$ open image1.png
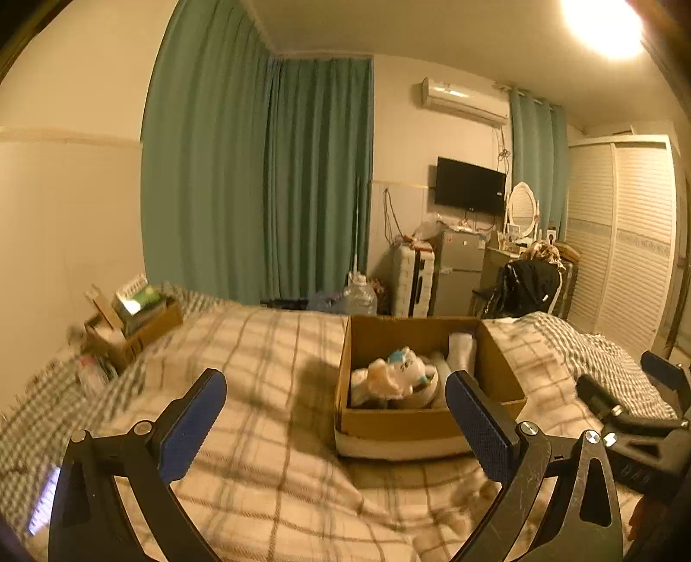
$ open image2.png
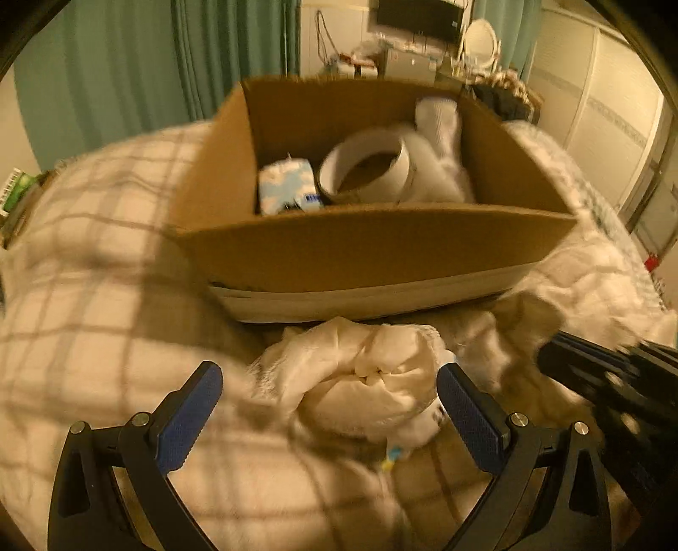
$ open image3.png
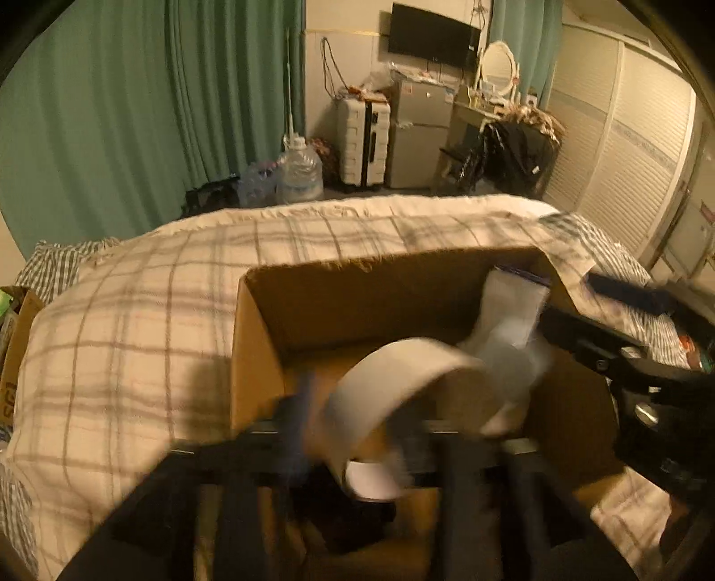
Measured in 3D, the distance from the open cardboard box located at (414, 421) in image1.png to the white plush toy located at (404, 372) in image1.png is 10.9 cm.
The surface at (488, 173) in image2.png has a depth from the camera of 18.1 cm.
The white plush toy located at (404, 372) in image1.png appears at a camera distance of 34.0 cm.
